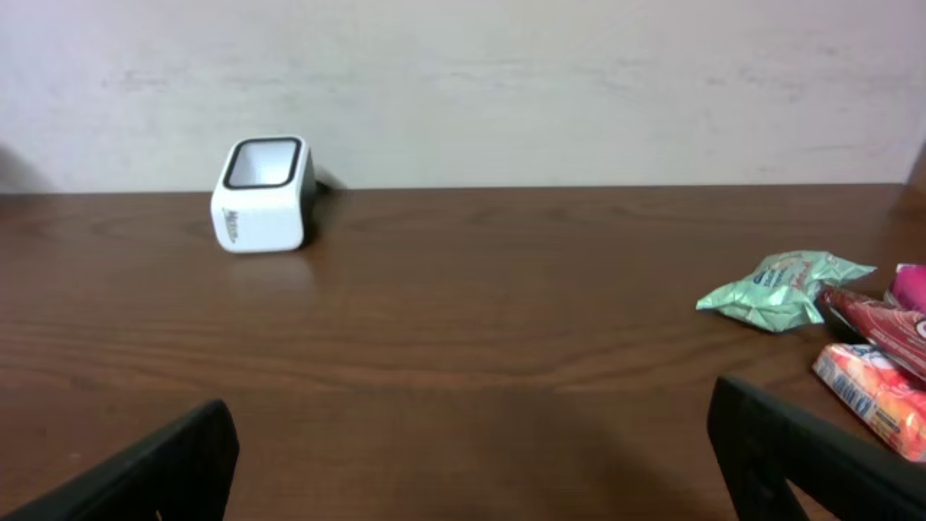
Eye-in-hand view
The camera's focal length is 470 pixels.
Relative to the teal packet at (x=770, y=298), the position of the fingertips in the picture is lower.
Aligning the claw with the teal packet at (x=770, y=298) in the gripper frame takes 0.230 m to the right and 0.100 m down.
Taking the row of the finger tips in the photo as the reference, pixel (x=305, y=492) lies below it.
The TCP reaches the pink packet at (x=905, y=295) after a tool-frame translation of 0.322 m to the right, 0.094 m down and 0.226 m forward.
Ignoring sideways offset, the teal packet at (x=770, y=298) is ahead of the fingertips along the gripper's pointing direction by 0.232 m.
